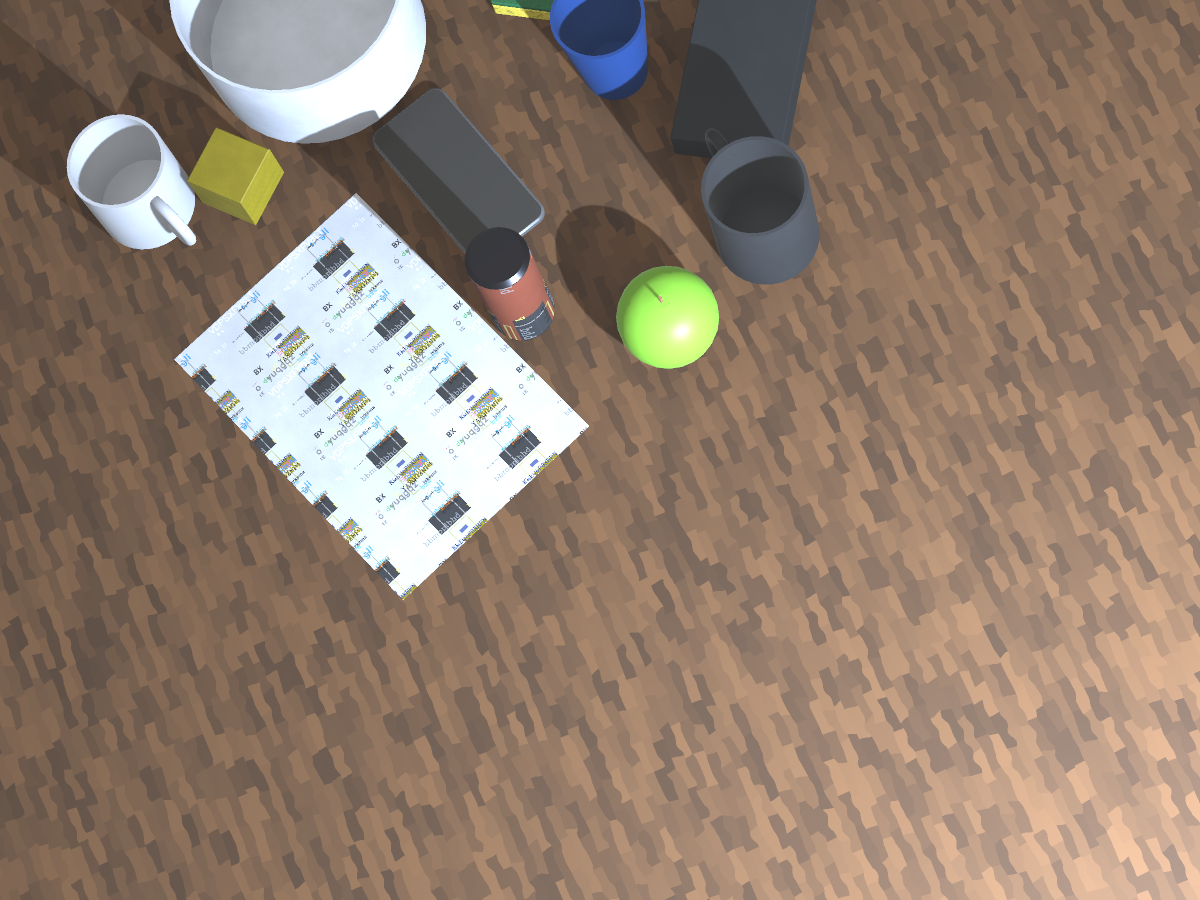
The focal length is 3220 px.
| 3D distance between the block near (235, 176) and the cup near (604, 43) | 0.3 m |
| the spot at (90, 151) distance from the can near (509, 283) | 0.4 m |
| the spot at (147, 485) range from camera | 2.7 m |
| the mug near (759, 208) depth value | 2.7 m |
